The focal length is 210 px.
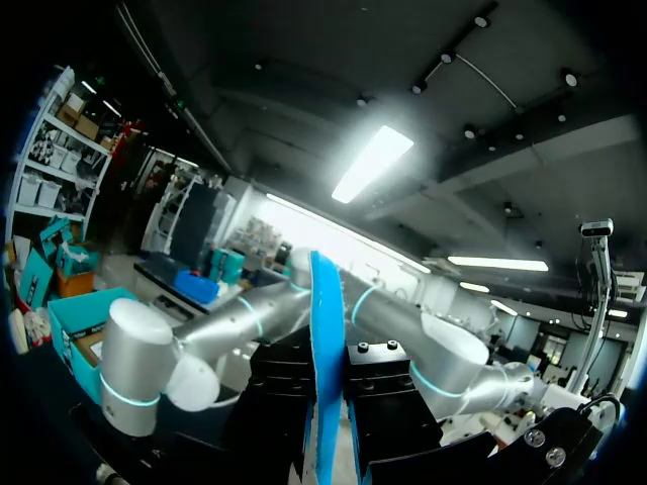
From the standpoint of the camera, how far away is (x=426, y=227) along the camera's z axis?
4.47m

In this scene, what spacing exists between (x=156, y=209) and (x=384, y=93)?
4963 mm

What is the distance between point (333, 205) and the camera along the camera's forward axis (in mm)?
5249

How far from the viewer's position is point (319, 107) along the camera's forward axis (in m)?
2.57

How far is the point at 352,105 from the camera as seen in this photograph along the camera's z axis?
231.9 cm

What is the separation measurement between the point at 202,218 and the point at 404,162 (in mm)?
2712

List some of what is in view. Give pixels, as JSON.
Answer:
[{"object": "insole", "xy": [325, 373]}]

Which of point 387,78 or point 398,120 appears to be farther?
point 398,120

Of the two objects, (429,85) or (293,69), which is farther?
(293,69)

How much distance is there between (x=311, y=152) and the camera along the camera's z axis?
371.4 centimetres

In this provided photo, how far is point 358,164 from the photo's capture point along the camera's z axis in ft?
7.41

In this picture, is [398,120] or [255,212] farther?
[255,212]

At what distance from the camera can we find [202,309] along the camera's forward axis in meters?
1.26

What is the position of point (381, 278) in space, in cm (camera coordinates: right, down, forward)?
(133.9, 76.8, 533.3)

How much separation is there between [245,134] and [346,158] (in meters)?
2.43

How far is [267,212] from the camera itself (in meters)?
5.26

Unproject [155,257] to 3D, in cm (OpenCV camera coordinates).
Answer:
(-159.3, 8.0, 147.7)

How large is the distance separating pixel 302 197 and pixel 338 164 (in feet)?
5.62
